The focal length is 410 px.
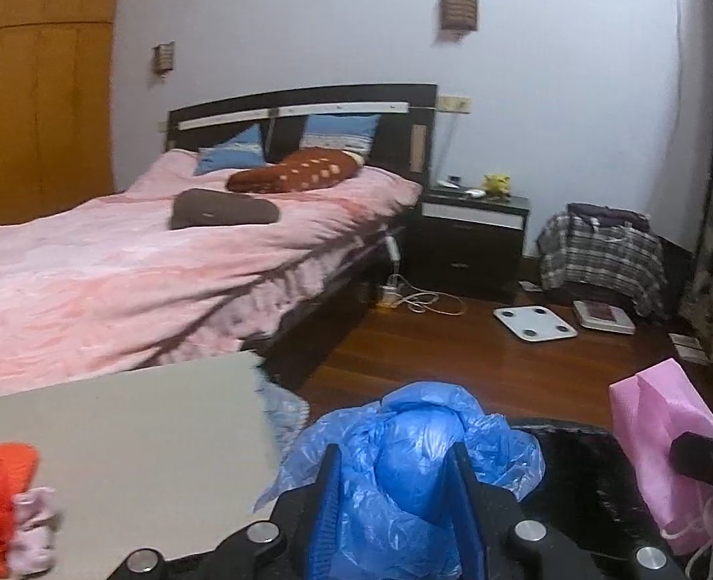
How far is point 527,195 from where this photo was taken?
1.91 m

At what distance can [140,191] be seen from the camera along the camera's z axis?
213.1 centimetres

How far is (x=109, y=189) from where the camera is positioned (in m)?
3.03

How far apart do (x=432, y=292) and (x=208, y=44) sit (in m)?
2.27

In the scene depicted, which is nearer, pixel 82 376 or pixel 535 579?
pixel 535 579

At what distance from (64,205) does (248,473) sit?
3.38 m

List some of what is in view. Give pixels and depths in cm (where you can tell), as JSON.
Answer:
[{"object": "grey table", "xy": [96, 429], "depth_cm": 33.1}, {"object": "small pink scrap", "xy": [33, 535]}, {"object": "crumpled blue plastic bag", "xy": [415, 482], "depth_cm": 10.3}]

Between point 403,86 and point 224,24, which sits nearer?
point 403,86

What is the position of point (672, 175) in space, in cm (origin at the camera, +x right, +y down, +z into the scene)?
(156.3, -65.4, 155.0)

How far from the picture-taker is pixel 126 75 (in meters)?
2.65

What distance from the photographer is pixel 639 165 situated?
5.314 feet

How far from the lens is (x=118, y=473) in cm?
28.3

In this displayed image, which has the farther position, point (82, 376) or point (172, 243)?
point (172, 243)

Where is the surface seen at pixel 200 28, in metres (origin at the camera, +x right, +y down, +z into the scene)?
(-1.126, -1.872, 2.291)

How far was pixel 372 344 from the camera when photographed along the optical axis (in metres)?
1.46

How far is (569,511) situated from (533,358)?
1.14m

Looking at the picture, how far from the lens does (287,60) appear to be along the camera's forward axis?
2166 millimetres

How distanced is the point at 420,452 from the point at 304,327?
1.07 metres
